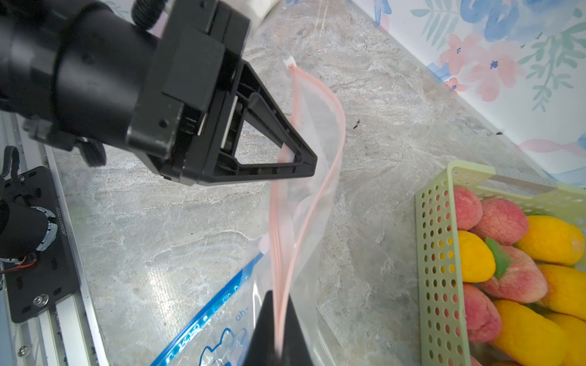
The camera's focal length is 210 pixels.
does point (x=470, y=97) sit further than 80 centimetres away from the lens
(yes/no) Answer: No.
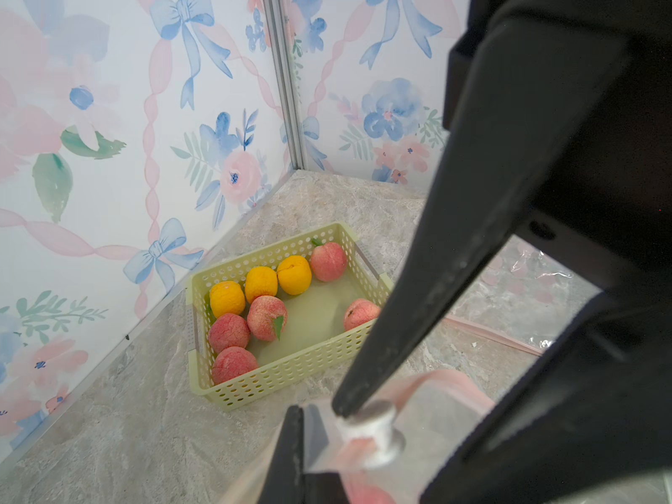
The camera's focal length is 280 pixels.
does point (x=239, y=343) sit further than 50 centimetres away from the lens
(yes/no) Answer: No.
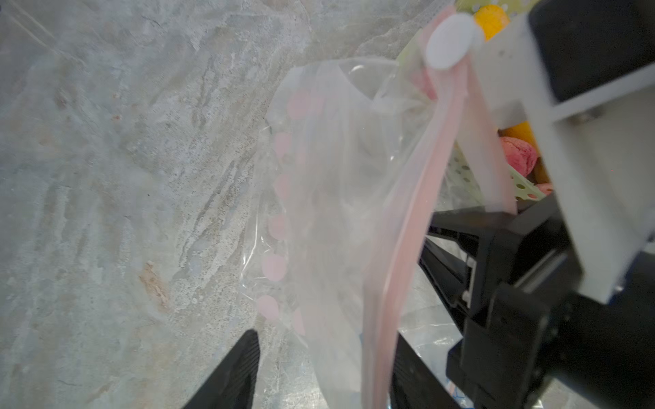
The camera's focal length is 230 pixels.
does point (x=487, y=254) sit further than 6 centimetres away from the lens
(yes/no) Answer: Yes.
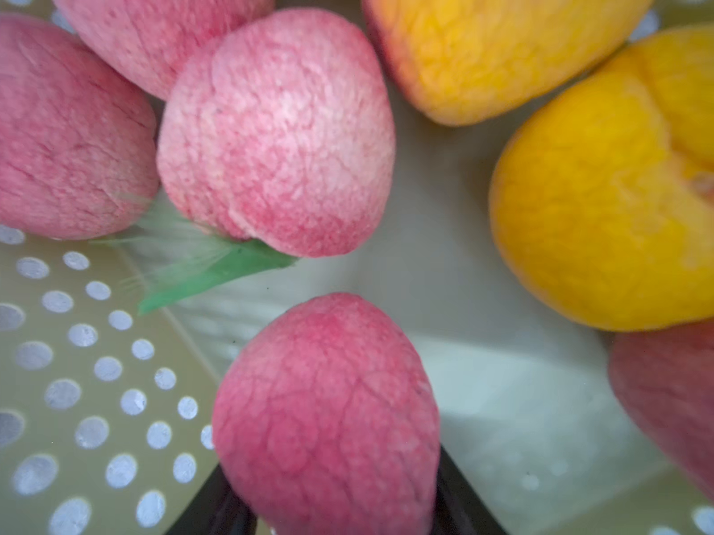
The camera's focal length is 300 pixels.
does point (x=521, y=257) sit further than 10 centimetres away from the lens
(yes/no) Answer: No.
